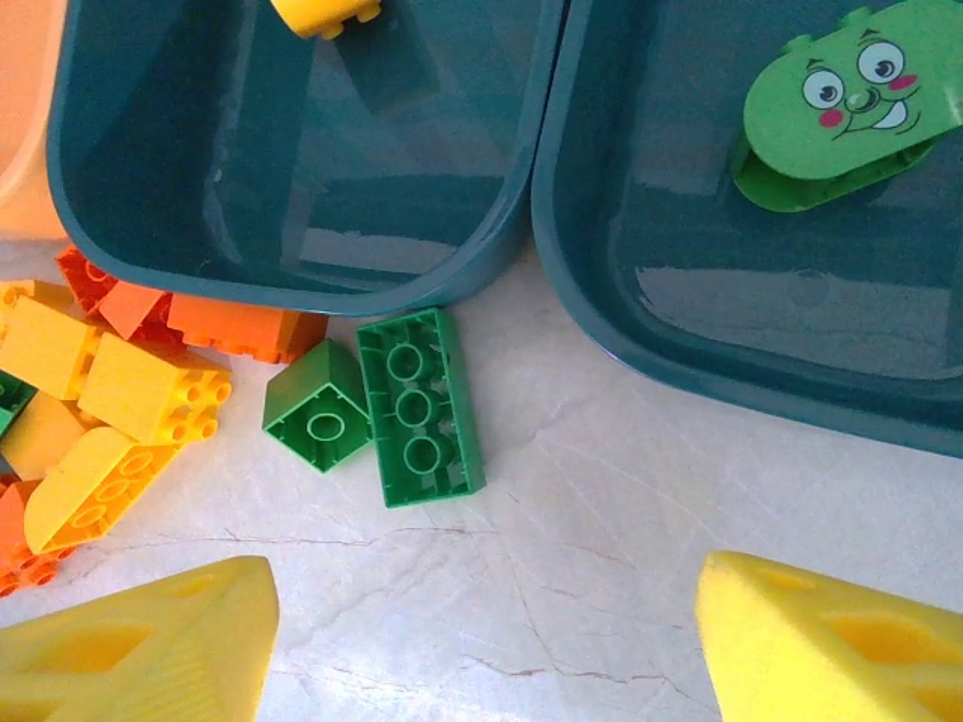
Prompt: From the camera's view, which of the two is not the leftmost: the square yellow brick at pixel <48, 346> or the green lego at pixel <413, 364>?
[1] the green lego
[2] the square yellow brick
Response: 1

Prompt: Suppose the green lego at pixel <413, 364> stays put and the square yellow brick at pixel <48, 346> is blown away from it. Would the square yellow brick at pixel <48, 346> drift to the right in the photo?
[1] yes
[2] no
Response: 2

